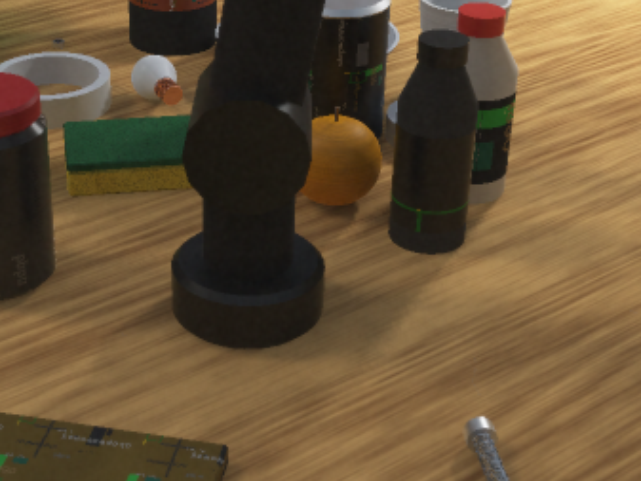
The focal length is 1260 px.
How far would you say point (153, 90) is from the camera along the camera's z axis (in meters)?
0.953

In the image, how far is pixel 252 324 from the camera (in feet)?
2.246

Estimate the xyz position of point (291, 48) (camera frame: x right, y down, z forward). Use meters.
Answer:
(-0.014, -0.096, 0.626)

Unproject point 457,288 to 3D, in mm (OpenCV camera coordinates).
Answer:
(81, 28, 760)

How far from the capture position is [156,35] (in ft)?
3.433

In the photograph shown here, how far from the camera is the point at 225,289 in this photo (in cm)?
68.4

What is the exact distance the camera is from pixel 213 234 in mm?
686

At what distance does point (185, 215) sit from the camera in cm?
82.2

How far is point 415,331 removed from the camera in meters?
0.719

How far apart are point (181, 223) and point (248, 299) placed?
5.89 inches

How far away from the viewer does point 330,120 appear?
821 mm
